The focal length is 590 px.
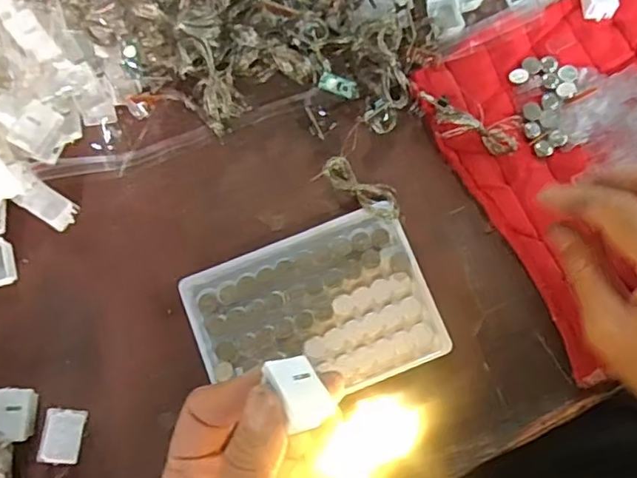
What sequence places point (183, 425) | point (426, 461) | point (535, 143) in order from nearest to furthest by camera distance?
point (183, 425), point (426, 461), point (535, 143)

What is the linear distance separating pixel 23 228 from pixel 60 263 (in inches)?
1.25

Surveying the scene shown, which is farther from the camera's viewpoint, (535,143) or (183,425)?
(535,143)

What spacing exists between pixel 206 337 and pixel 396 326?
106 millimetres

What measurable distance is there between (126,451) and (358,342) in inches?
5.46

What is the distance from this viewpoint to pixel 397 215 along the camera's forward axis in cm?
34.3

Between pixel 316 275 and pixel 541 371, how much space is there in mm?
137

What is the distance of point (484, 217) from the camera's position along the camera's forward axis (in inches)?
13.65

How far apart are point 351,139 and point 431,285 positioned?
0.320 feet

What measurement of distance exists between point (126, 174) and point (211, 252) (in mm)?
73

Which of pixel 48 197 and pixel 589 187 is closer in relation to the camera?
pixel 589 187

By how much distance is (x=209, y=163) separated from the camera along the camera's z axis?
37.1 cm

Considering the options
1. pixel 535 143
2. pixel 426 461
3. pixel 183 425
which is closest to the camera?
pixel 183 425

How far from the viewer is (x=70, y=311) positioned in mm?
344

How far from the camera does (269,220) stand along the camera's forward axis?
1.169 feet

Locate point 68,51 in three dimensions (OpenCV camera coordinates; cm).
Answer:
(-14.2, -10.7, 34.9)

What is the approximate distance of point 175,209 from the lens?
36.2 cm

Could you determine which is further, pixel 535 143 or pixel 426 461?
pixel 535 143

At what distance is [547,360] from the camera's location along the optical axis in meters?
0.325

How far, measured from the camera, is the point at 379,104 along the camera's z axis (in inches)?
13.70

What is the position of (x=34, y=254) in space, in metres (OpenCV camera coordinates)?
(-0.166, 0.009, 0.360)

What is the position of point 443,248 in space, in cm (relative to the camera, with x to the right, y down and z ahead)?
(7.3, 0.5, 34.3)

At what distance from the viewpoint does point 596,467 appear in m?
0.503
